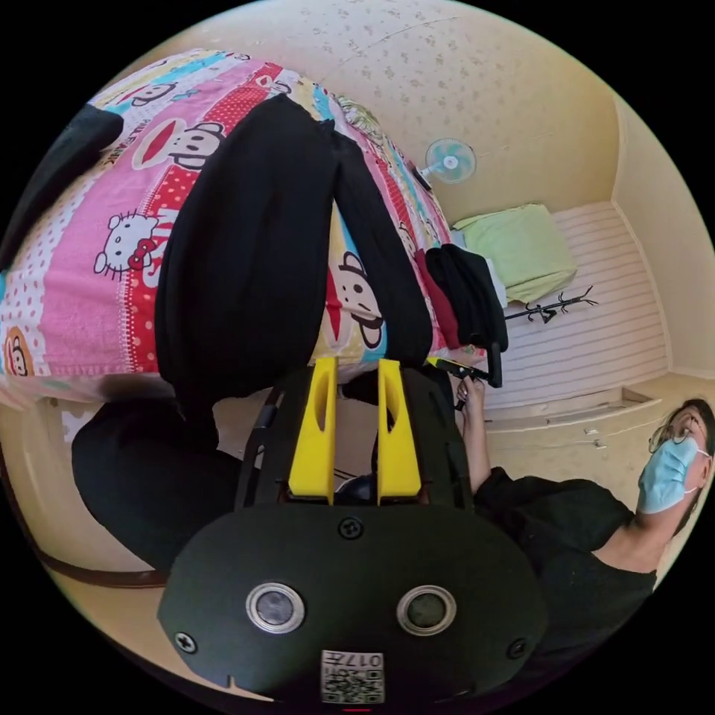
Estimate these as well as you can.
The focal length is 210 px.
| the spot at pixel <329, 190> z-depth | 1.1 ft |
| proximity winner the spot at pixel <446, 318> vs the spot at pixel <516, 259> | The spot at pixel <446, 318> |
| estimated 3D distance, the spot at pixel <498, 447> to the spot at pixel <505, 220> | 7.4 ft |
